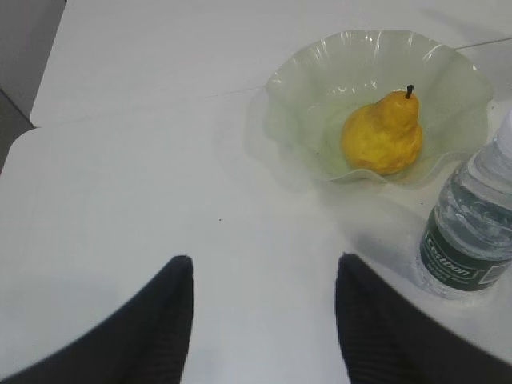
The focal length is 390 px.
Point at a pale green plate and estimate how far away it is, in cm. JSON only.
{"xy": [350, 68], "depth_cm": 46.4}
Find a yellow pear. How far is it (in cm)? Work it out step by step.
Position in the image: (381, 142)
Edges: (370, 104), (402, 169)
Span in pixels = √((402 − 370)² + (169 − 104)²) = 72 px
Physical span ≈ 6.7 cm
Distance = focal length × physical span ÷ span in pixels = 390 × 6.7 ÷ 72 = 36.3 cm
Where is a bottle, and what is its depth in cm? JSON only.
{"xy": [466, 239], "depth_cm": 24.4}
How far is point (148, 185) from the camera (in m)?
0.431
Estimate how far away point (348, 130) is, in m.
0.372
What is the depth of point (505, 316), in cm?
30.2
